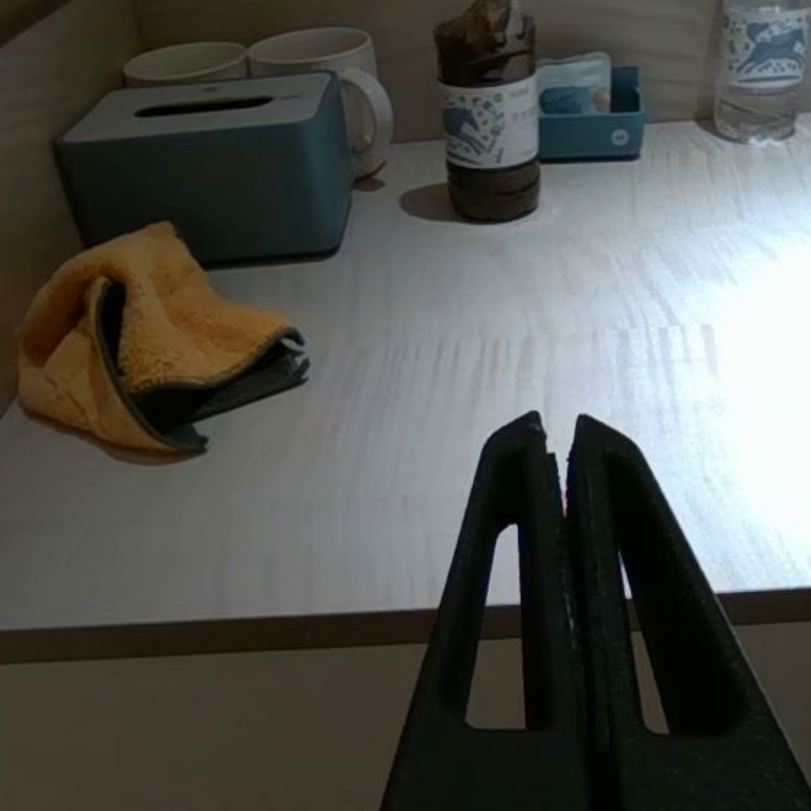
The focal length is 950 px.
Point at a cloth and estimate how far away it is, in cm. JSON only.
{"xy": [144, 353], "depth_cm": 45.4}
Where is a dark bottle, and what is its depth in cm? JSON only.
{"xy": [486, 31], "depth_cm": 56.5}
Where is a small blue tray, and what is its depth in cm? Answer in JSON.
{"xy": [602, 135], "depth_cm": 69.8}
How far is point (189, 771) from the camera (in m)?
0.43
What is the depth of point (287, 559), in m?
0.40
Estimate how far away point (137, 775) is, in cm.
43.3
